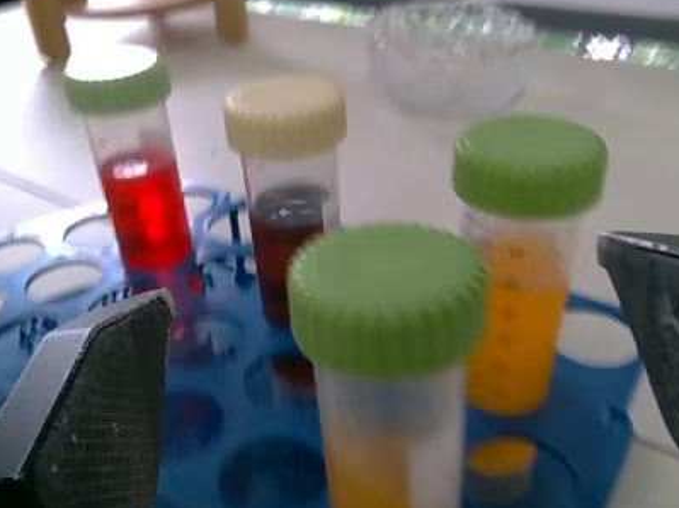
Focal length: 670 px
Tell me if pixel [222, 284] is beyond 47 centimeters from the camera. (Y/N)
N
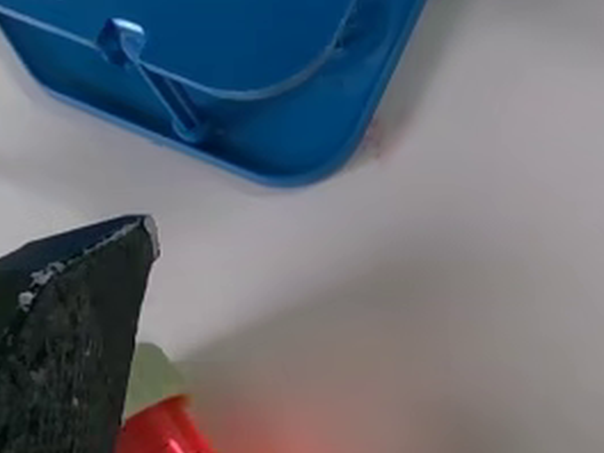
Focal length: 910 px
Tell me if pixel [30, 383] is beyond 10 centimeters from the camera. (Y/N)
N
